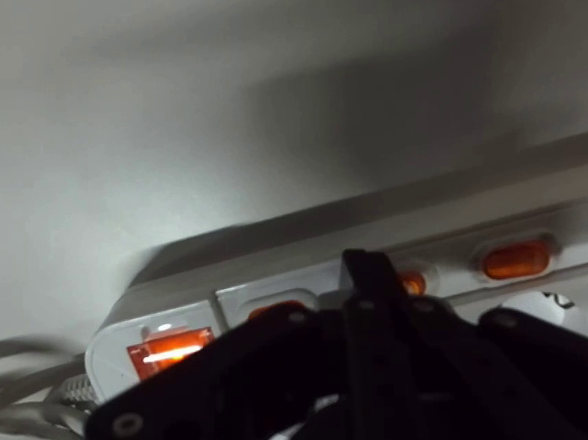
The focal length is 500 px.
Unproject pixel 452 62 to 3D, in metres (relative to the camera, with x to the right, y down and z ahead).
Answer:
(0.058, -0.058, 0.187)

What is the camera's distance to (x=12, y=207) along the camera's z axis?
204mm

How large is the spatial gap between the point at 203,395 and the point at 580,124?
0.175 meters

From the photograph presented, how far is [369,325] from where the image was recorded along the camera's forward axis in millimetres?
117

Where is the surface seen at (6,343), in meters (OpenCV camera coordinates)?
(-0.132, 0.057, 0.226)

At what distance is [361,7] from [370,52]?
1.6 centimetres

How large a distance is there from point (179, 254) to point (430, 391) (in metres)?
0.132

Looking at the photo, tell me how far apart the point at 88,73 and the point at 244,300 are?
104mm

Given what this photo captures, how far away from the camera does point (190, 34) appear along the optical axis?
0.601 feet

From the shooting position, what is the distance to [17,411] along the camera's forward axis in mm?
206

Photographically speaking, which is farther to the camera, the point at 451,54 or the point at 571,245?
the point at 451,54

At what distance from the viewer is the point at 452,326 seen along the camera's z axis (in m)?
0.120

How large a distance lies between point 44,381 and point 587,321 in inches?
8.92

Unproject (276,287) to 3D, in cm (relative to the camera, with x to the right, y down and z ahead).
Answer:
(-0.6, 2.3, 17.0)

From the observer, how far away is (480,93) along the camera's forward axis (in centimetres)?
19.0

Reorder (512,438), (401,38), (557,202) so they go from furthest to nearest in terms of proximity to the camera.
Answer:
(401,38) → (557,202) → (512,438)

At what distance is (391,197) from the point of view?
20.3cm

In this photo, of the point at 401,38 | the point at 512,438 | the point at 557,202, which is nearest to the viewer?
the point at 512,438

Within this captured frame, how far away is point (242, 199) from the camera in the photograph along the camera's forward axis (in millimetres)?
203

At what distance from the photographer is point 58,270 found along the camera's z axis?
21.3 cm

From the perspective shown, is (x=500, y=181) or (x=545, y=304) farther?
(x=500, y=181)

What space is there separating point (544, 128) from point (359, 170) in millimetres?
71
